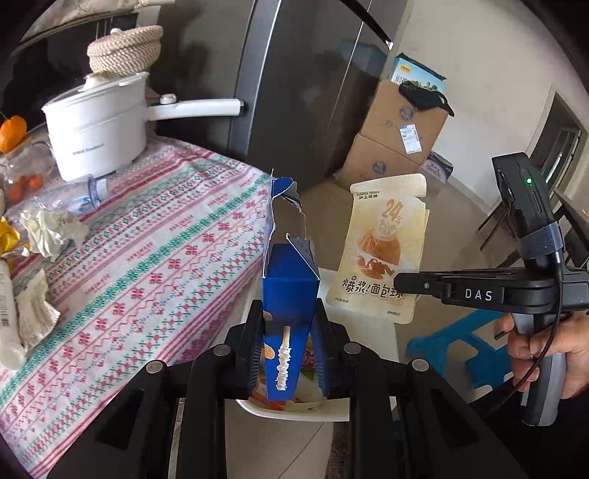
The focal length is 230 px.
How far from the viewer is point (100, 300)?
0.184 m

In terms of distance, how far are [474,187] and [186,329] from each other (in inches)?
113.38

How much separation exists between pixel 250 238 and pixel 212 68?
0.480 meters

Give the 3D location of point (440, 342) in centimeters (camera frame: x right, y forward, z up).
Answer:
(40.6, 46.3, -24.8)

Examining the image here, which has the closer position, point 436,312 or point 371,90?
point 436,312

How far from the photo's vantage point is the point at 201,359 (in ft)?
0.224

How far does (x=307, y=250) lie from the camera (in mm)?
106

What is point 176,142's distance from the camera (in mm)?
440

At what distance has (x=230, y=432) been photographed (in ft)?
1.155

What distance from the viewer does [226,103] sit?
0.397 m

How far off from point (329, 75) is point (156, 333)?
2.607 ft

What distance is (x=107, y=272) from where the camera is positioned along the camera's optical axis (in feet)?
0.686

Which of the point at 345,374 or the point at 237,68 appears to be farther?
the point at 237,68

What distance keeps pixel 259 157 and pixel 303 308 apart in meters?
0.544

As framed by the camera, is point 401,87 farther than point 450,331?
Yes

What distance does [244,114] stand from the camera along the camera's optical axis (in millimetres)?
449

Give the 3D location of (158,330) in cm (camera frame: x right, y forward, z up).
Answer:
(-12.9, 18.8, -8.1)

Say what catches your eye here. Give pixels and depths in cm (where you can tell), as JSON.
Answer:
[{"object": "patterned pink-and-green cloth", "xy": [155, 236], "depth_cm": 26.2}, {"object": "torn blue cardboard snack box", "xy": [289, 295], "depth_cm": 9.6}, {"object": "crumpled white tissue", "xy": [52, 232]}]
